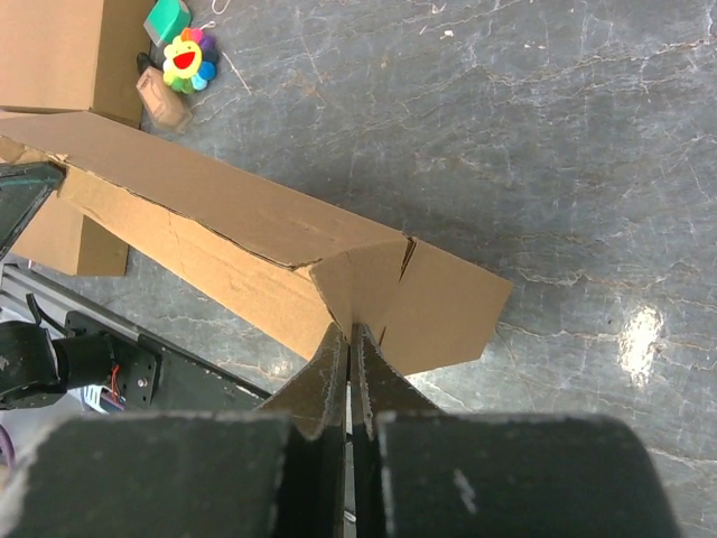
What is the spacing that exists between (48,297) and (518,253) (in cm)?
65.8

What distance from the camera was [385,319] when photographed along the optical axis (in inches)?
6.88

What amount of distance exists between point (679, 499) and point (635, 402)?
0.06 meters

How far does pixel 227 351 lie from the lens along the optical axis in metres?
0.47

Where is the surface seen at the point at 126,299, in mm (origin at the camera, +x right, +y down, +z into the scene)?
(-292, 38, 552)

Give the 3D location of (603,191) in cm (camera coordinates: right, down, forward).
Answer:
(16.9, -5.4, 29.7)

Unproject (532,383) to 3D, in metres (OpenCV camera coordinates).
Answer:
(0.129, 0.083, 0.319)

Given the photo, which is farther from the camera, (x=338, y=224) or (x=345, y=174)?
(x=345, y=174)

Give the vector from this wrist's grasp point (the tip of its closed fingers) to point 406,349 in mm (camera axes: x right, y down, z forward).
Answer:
(24, 15, 50)

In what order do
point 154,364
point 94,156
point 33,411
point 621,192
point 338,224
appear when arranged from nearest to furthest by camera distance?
point 338,224
point 94,156
point 621,192
point 154,364
point 33,411

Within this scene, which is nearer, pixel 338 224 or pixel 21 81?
pixel 338 224

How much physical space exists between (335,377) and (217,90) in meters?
0.46

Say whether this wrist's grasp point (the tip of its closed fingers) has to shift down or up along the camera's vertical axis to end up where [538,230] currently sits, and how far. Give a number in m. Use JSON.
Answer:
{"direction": "up", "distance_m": 0.050}

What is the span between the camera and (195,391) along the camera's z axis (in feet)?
1.59

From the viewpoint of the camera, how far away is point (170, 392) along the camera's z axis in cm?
50.6

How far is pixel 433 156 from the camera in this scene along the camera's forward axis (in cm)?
35.6

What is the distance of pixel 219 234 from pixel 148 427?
0.15m

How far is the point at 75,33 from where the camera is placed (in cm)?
49.6

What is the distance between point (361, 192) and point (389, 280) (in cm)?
23.2

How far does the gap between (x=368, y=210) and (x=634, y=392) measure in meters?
0.24

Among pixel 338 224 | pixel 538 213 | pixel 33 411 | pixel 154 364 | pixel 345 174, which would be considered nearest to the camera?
pixel 338 224

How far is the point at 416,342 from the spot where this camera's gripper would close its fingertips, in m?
0.07

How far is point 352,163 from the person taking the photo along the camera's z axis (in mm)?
393

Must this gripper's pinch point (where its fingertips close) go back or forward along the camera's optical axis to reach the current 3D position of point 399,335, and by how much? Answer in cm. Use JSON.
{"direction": "forward", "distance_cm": 4.1}

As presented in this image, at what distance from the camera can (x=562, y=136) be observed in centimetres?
30.9

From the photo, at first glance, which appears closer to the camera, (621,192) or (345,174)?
(621,192)

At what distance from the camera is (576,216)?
305 mm
